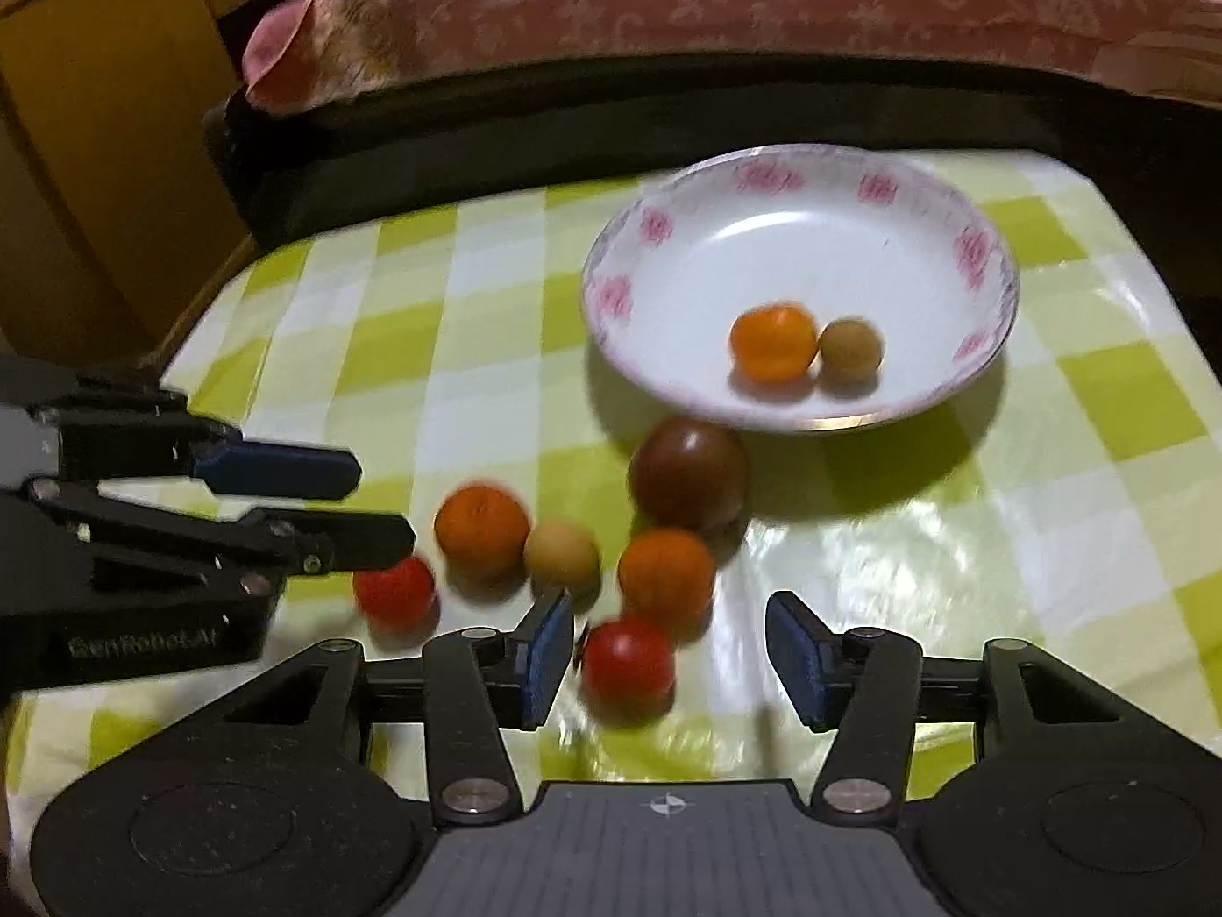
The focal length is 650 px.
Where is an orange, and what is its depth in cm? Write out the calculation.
Position in the image: (777, 337)
Opposite edges: (733, 355), (817, 333)
Apparent span = sqrt((817 - 733)^2 + (355 - 333)^2) = 87 px
Actual span ≈ 3.2 cm
Depth = focal length * actual span / apparent span = 650 * 3.2 / 87 = 23.9 cm
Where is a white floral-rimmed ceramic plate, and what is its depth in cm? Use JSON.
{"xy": [834, 231], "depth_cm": 29.4}
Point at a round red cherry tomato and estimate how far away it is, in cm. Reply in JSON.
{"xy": [396, 598], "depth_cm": 20.0}
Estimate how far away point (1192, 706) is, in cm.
14.5
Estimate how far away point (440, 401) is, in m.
0.277
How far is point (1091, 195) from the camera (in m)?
0.290
